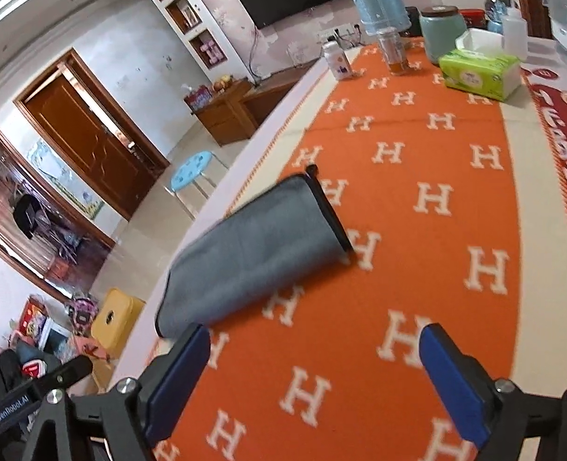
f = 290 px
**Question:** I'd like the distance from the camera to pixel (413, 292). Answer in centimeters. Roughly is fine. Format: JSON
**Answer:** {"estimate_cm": 26}

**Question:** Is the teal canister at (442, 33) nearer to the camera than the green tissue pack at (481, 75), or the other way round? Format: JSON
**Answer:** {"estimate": "green tissue pack"}

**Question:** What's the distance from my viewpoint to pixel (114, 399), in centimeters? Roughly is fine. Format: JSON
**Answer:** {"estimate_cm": 6}

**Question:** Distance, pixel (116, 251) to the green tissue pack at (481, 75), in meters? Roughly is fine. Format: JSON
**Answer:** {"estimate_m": 3.33}

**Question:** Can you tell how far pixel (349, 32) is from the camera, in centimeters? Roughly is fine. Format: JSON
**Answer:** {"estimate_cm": 176}

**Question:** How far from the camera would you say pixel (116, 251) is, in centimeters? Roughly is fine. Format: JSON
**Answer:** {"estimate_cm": 280}

